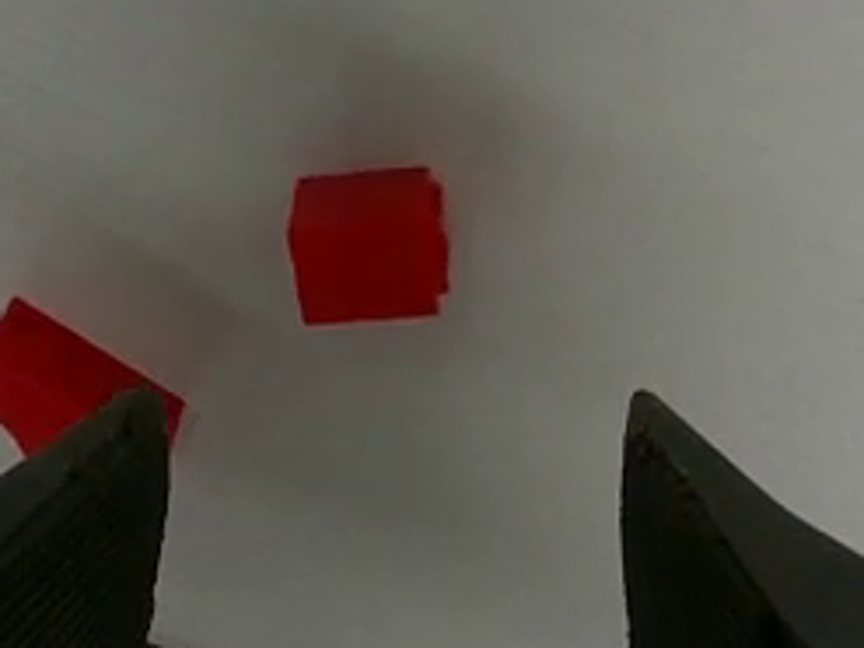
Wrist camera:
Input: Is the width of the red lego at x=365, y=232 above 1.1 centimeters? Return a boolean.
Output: true
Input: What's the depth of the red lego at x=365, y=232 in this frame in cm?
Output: From the look of it, the red lego at x=365, y=232 is 18.9 centimeters from the camera.
